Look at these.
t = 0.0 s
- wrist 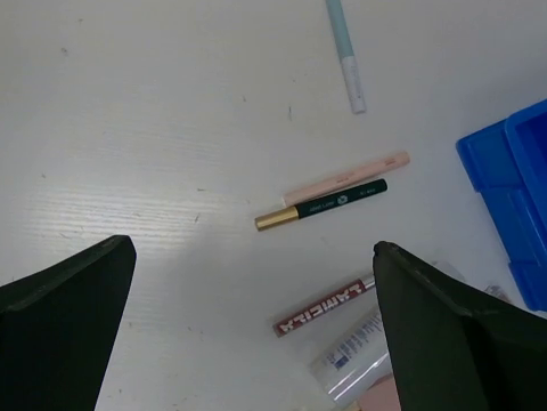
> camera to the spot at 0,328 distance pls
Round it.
Approximately 8 cm.
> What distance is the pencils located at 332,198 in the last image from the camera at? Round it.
Approximately 42 cm.
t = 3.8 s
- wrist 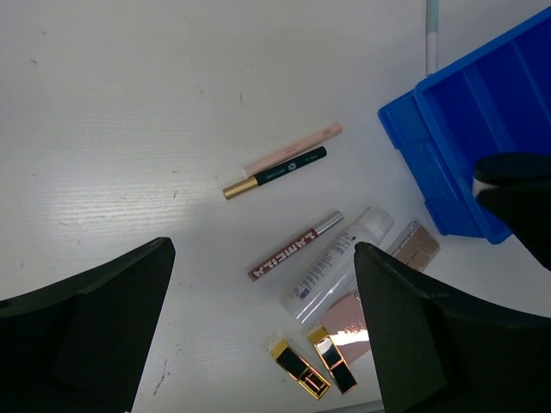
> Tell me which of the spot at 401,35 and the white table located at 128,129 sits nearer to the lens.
The white table located at 128,129.
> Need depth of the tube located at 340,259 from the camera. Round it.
Approximately 38 cm.
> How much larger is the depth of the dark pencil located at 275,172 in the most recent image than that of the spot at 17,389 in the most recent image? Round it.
Approximately 32 cm.
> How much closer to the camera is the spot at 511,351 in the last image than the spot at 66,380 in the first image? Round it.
5 cm.
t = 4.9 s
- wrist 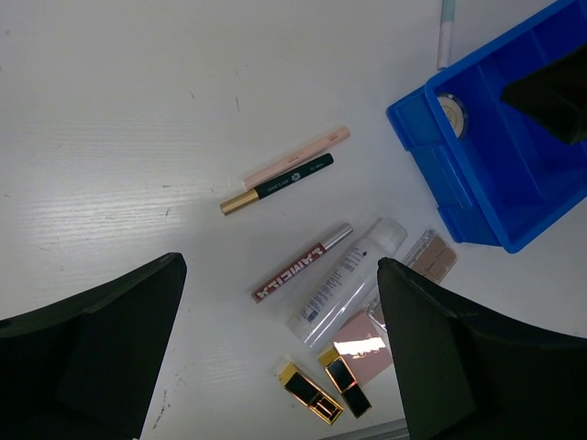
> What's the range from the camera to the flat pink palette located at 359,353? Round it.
Approximately 41 cm.
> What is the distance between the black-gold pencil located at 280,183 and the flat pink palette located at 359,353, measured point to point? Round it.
Approximately 21 cm.
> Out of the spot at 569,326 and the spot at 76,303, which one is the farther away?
The spot at 569,326.
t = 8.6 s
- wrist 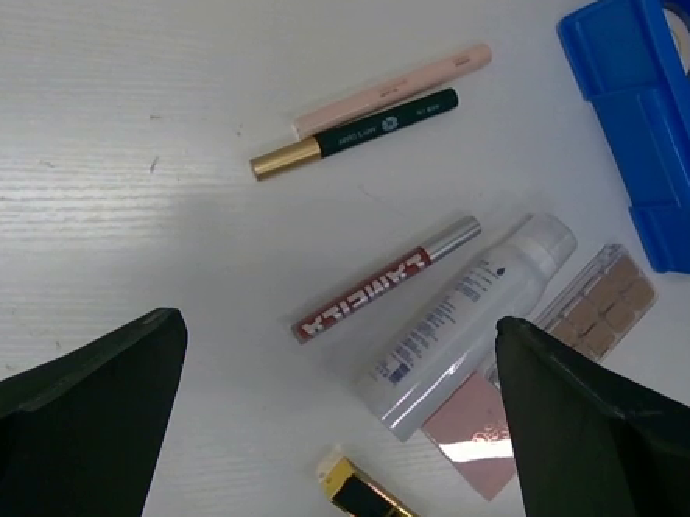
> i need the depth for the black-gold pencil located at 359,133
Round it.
Approximately 35 cm.
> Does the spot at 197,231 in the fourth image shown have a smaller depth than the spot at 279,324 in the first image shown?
Yes.
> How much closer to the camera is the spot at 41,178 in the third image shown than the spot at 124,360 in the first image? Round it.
6 cm.
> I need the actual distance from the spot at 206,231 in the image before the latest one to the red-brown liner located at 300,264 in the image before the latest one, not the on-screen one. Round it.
Approximately 10 cm.
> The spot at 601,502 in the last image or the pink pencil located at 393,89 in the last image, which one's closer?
The spot at 601,502 in the last image.
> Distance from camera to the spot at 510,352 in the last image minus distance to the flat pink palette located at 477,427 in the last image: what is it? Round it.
Approximately -25 cm.
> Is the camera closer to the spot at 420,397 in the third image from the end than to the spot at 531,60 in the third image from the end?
Yes.
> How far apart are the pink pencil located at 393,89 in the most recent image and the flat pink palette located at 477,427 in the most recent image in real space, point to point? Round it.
Approximately 22 cm.
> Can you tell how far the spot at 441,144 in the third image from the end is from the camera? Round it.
Approximately 36 cm.
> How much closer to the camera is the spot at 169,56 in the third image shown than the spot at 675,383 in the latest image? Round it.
8 cm.
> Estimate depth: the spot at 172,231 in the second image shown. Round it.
Approximately 37 cm.
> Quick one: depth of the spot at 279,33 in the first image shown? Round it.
Approximately 44 cm.
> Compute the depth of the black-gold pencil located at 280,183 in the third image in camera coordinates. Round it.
Approximately 38 cm.
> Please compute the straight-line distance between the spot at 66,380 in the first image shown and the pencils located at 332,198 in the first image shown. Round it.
Approximately 34 cm.
